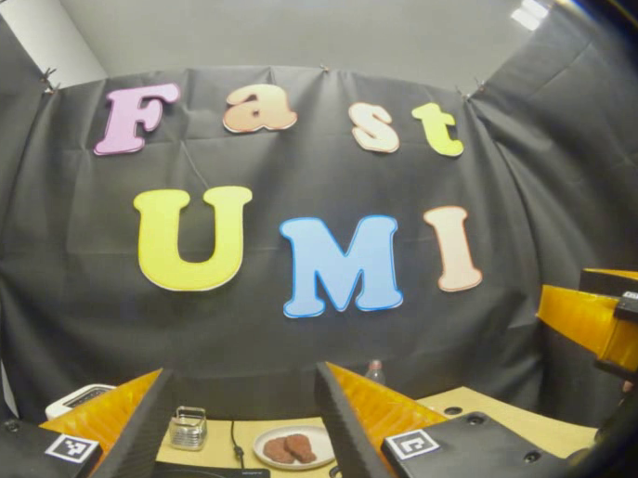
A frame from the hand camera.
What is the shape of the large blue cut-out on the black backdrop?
It is shaped like the capital letter M.
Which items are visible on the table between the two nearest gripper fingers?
A small metal basket, a plate of brown food and a black cable.
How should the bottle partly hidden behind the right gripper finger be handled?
It should be gripped gently around its body and kept upright.
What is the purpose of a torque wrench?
A torque wrench is used to tighten a fastener to a specified torque.
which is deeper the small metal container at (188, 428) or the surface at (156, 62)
The surface at (156, 62) is deeper.
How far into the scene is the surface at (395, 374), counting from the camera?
Its depth is about 81.6 cm.
